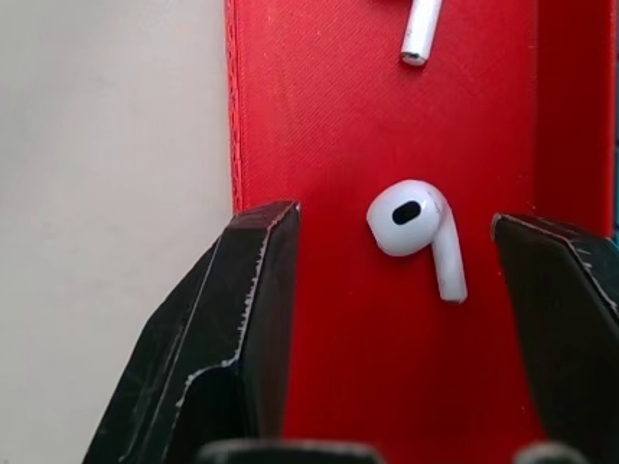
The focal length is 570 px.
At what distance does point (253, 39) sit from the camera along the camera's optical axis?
0.125 meters

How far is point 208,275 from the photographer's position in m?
0.073

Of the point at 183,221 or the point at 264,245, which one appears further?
the point at 183,221

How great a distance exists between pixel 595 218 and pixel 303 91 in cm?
6.8

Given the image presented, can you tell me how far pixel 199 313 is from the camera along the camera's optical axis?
0.068 m

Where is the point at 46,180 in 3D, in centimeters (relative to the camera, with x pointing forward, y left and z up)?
(12.6, 5.6, 1.1)

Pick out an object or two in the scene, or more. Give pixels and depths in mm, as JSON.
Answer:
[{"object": "red tray", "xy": [323, 133], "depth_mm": 129}]

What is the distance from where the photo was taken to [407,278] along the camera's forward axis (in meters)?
0.131

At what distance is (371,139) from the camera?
13.0 centimetres

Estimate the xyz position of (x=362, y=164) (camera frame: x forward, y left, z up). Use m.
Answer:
(0.130, -0.012, 0.015)

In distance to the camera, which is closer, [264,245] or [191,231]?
[264,245]

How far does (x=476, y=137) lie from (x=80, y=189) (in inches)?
3.53

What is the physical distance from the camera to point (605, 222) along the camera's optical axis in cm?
10.8

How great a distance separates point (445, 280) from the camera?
5.00 inches

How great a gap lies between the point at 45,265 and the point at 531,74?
11.9 centimetres

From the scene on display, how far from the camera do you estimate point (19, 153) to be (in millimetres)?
125

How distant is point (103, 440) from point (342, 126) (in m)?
0.088
